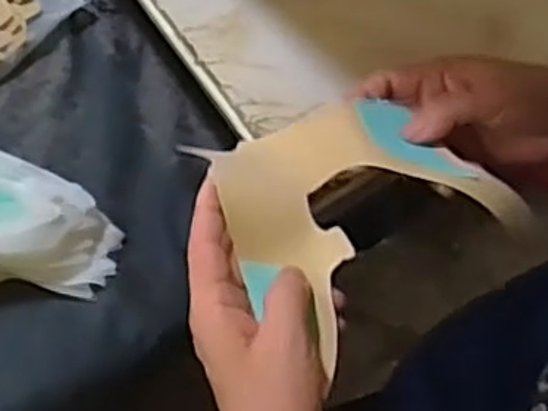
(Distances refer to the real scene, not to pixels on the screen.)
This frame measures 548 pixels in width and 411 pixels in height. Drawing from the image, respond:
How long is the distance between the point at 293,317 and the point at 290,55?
0.799 feet

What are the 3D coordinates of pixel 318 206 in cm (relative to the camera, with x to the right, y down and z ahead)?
(2.6, -0.1, 56.6)

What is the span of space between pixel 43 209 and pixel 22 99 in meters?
0.129

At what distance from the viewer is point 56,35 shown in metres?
0.677

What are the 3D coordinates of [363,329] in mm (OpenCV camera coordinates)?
(147, 211, 1591)

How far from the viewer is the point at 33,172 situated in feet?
1.909

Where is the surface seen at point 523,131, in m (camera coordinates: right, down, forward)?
(0.143, -0.047, 0.534)

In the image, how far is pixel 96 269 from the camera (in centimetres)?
61.3

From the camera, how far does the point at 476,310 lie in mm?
578

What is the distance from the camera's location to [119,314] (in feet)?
1.993

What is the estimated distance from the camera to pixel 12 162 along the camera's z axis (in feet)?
1.897

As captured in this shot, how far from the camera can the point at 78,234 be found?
58.9cm

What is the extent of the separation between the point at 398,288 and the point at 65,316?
3.407ft

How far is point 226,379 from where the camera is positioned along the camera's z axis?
0.427 meters

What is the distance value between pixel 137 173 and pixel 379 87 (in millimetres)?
214

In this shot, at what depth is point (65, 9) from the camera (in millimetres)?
684
